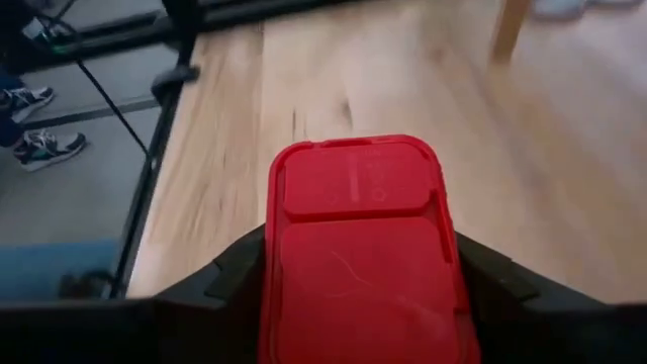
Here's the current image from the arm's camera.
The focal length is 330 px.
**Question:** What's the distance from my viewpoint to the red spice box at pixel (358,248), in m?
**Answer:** Measured from the camera, the red spice box at pixel (358,248) is 0.074 metres away.

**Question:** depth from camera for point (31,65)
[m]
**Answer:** In this image, the depth of point (31,65) is roughly 0.450 metres.

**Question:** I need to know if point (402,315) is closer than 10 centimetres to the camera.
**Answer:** yes

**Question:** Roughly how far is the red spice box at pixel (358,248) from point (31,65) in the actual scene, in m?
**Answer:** Measured point to point, the red spice box at pixel (358,248) and point (31,65) are 0.584 metres apart.

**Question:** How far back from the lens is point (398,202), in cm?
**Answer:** Point (398,202) is at a depth of 7.8 centimetres.

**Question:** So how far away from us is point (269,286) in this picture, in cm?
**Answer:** In this image, the depth of point (269,286) is roughly 7.5 centimetres.

